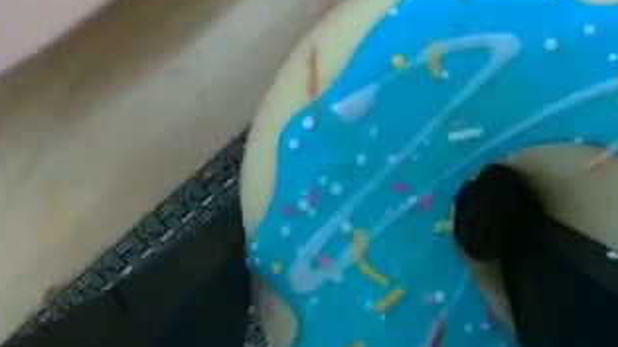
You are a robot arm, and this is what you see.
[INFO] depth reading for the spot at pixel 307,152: 0.090 m
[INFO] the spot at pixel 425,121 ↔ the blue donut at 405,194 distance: 0.011 m
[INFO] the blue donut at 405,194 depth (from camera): 0.090 m
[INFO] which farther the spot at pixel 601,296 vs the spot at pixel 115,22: the spot at pixel 115,22
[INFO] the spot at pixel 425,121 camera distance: 0.087 m
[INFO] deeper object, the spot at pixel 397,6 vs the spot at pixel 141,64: the spot at pixel 141,64
